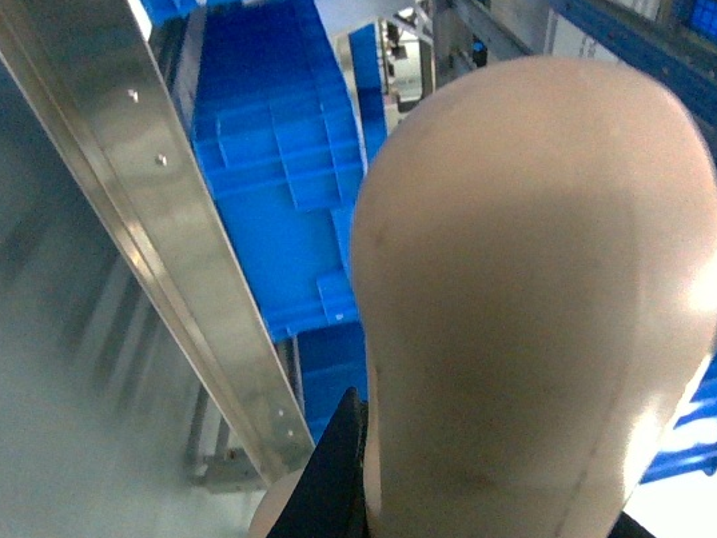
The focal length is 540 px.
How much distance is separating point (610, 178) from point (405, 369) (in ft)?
0.095

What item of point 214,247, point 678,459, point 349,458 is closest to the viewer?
point 349,458

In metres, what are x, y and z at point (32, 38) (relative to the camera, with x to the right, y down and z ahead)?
(-0.225, -0.160, 0.376)

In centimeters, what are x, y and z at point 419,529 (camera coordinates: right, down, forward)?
(0.8, 3.2, 6.4)

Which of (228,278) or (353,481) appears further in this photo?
(228,278)

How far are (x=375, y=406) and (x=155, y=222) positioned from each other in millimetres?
477

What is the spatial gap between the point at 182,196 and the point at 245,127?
4.04 inches

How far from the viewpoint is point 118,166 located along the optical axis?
1.507 feet

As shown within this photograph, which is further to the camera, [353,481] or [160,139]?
[160,139]

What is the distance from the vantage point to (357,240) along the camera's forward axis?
0.211 ft

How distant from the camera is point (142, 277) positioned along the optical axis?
21.05 inches

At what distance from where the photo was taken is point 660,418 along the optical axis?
5.9 cm

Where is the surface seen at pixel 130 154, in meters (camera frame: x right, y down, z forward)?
(-0.191, -0.097, 0.455)

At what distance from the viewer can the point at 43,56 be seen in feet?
1.269

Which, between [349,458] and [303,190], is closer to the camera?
[349,458]

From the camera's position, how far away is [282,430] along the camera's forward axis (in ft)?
2.520

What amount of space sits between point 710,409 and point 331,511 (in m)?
0.986

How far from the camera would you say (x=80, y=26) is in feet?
1.237

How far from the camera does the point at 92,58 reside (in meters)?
0.394

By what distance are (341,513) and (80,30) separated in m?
0.416

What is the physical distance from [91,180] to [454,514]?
0.478 m

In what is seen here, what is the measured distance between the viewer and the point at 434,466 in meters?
0.061

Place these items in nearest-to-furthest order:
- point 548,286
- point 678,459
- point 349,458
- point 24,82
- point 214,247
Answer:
point 548,286, point 349,458, point 24,82, point 214,247, point 678,459
